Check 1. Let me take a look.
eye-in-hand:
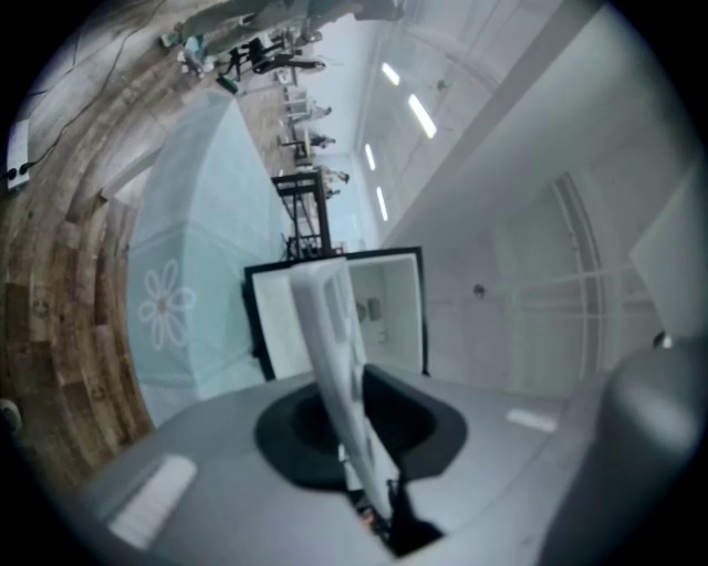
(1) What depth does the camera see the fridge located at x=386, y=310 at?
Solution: Looks like 625 millimeters.
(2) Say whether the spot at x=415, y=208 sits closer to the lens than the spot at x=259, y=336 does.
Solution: no
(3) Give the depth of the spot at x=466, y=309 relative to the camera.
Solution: Its depth is about 2115 millimeters.
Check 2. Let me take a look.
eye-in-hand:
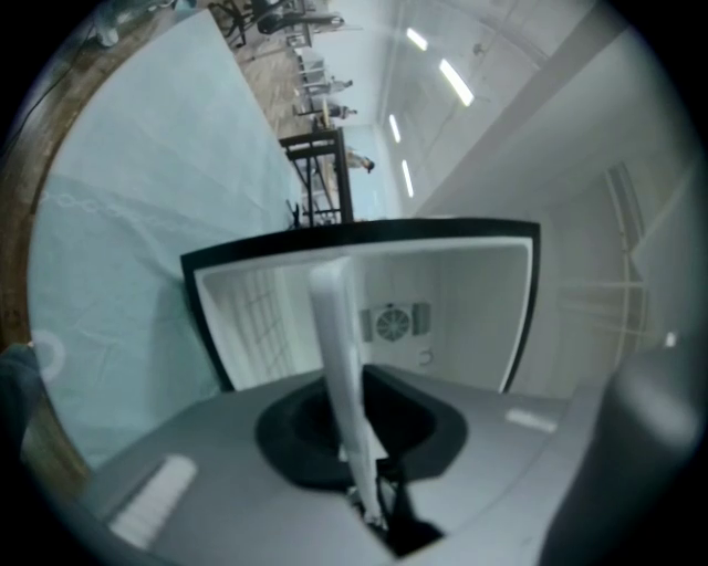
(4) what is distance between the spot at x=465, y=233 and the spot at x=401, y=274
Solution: I'd say 215 millimeters.
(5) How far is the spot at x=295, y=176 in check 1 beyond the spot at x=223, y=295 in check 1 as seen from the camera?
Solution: 874 millimeters.
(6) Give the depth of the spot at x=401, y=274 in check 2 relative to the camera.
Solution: Roughly 358 millimeters from the viewpoint.
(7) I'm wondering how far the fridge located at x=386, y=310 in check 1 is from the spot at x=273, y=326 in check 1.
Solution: That's roughly 398 millimeters.
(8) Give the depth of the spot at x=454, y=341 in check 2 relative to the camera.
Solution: I'd estimate 326 millimeters.
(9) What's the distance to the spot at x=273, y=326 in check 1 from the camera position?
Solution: Depth: 424 millimeters.
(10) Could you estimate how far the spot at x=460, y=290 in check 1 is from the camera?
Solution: About 2160 millimeters from the camera.
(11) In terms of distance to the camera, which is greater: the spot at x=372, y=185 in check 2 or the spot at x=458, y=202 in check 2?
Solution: Probably the spot at x=372, y=185 in check 2.
